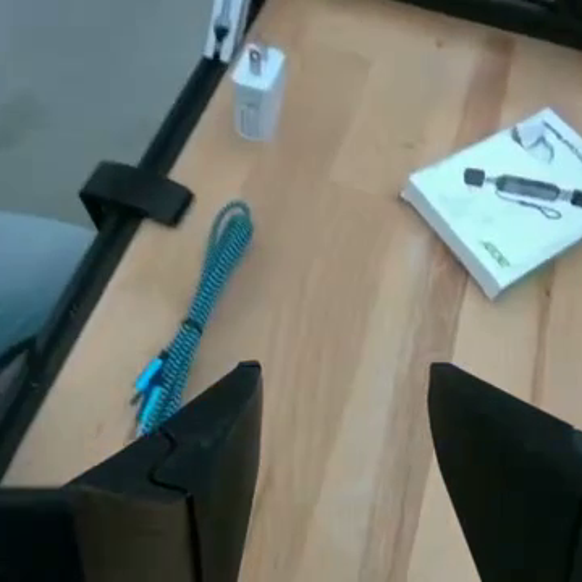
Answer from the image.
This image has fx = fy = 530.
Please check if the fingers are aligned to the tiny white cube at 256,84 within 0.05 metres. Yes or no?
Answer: no
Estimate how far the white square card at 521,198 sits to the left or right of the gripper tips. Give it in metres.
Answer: right: 0.120 metres
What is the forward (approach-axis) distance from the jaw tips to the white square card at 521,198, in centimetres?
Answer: 20.4 centimetres
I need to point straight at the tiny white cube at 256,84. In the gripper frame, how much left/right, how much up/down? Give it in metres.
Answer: left: 0.031 metres / up: 0.062 metres
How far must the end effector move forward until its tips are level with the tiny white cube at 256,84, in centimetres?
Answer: 21.6 centimetres
